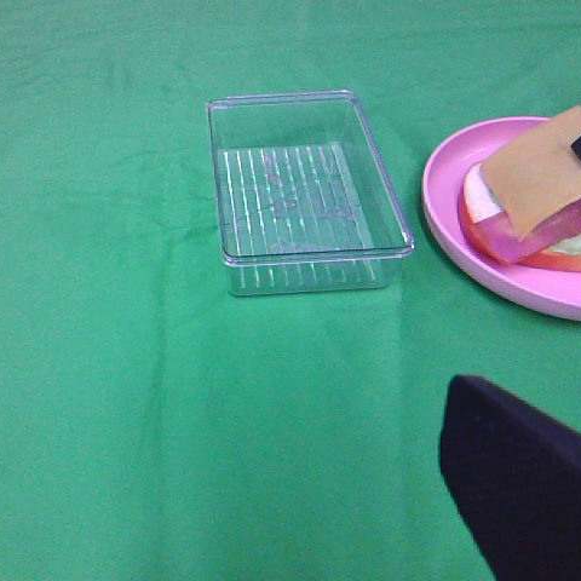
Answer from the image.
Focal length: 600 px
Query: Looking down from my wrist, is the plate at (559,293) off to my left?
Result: no
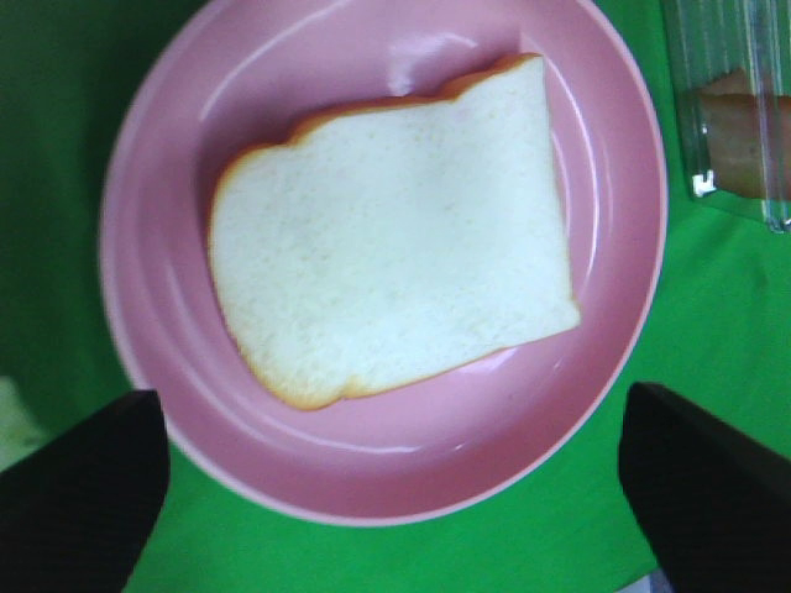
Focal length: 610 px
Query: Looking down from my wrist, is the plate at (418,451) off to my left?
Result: no
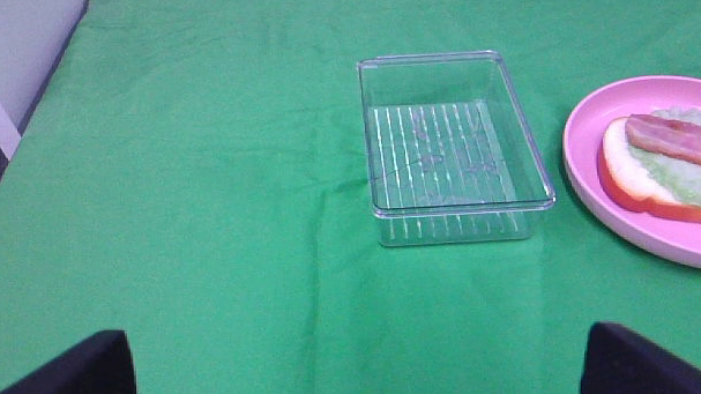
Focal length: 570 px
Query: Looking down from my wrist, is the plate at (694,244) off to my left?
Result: no
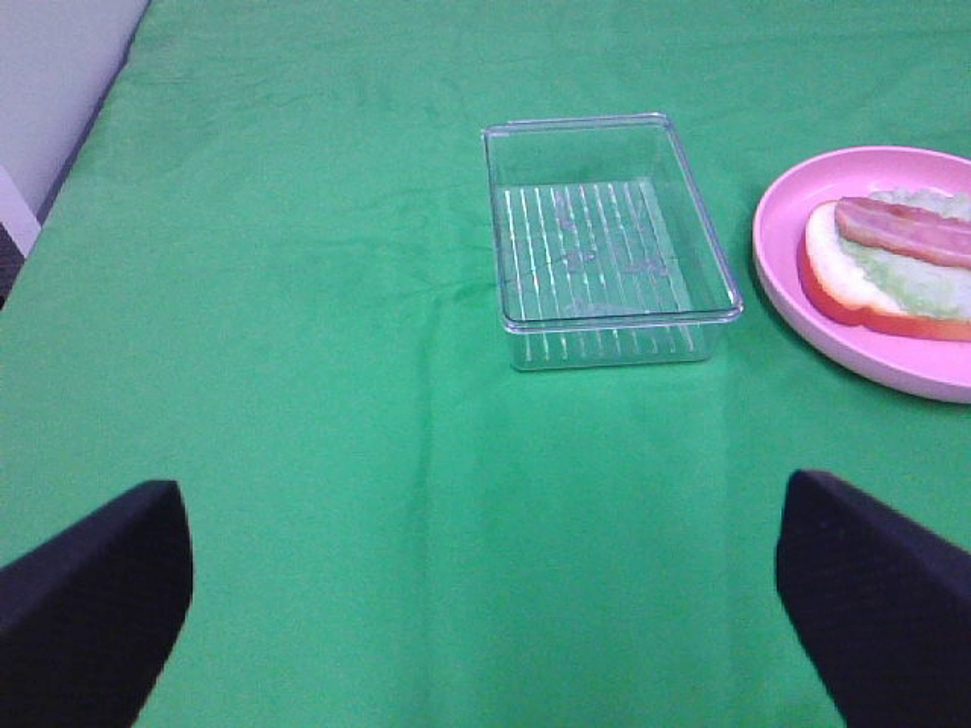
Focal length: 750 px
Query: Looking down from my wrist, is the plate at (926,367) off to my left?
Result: no
